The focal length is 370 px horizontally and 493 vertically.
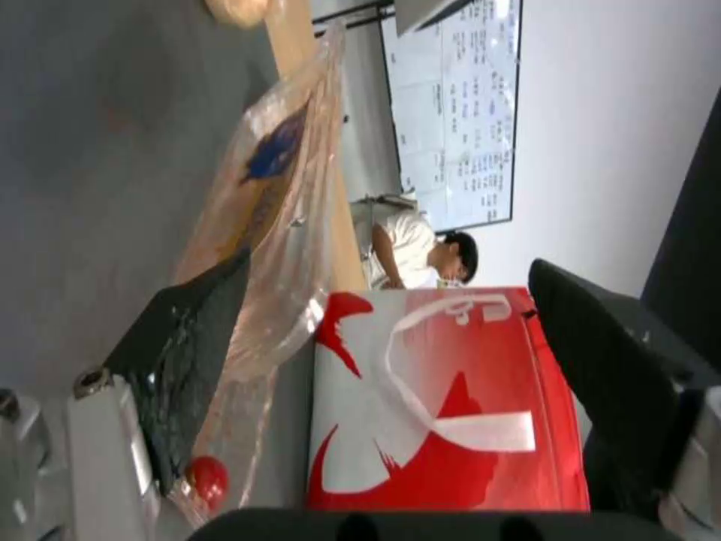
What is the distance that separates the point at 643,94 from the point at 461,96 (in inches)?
51.11

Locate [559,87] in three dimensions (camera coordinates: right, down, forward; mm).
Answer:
(1453, -1007, 2624)

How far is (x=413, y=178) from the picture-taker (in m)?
3.21

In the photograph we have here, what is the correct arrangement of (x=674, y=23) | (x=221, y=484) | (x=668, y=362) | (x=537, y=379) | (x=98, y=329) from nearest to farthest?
1. (x=668, y=362)
2. (x=98, y=329)
3. (x=221, y=484)
4. (x=537, y=379)
5. (x=674, y=23)

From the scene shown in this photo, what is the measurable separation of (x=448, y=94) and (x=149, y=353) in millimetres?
2943

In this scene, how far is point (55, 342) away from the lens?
14.8 centimetres

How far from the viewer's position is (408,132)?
116.54 inches

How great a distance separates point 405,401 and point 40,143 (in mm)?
313

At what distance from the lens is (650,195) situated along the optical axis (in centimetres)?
299.4

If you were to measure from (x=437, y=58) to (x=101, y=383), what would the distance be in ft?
9.53

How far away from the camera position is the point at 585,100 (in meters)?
2.65

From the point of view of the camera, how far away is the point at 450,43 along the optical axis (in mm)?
2569

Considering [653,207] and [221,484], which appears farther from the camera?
[653,207]

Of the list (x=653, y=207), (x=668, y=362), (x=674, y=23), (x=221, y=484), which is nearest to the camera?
(x=668, y=362)

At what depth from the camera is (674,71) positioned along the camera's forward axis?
2526mm

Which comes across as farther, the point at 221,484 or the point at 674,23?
the point at 674,23

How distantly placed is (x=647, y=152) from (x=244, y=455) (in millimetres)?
3544

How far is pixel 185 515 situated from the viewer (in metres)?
0.20

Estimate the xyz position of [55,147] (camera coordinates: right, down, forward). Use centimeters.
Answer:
(-13.2, -4.0, 15.5)

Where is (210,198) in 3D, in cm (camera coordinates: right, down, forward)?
(-11.1, -4.1, 26.9)

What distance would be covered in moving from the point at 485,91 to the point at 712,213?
1859 mm

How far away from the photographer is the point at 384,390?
388mm

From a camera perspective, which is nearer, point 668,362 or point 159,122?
point 668,362
